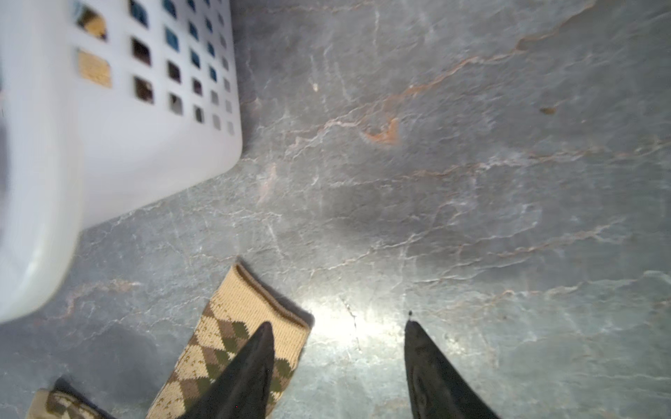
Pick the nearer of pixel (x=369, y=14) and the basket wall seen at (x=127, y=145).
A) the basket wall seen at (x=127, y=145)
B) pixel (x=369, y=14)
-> A
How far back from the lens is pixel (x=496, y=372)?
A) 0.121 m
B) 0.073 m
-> A
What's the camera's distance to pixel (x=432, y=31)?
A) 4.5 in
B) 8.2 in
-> A
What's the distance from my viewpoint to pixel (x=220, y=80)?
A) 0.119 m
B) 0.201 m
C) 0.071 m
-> A
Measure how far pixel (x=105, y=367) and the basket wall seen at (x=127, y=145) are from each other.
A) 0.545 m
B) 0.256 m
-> B
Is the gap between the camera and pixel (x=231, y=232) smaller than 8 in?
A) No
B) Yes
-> B
